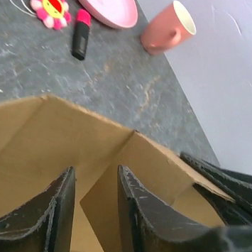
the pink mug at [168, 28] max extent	120 millimeters
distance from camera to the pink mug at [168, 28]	572 millimeters
